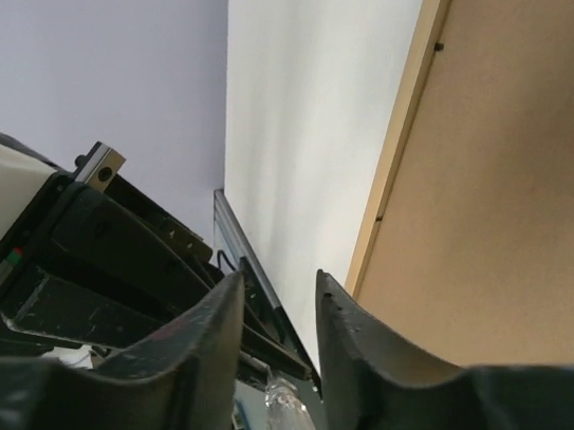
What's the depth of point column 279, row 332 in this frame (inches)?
24.0 in
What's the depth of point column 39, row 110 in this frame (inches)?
27.5 in
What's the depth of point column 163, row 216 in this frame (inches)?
7.8 in
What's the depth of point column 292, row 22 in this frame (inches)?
17.6 in
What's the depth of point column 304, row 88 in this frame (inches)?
17.4 in
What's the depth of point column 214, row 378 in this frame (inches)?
4.1 in
